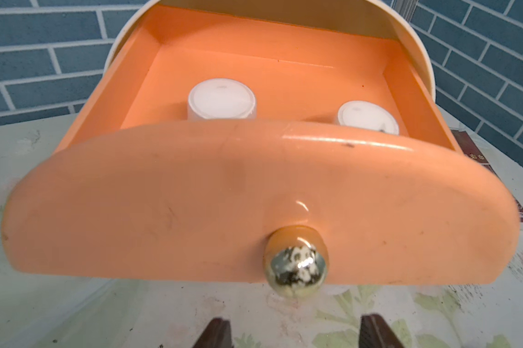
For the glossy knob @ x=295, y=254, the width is 2.1 cm.
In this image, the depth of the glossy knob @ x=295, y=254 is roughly 9.9 cm.
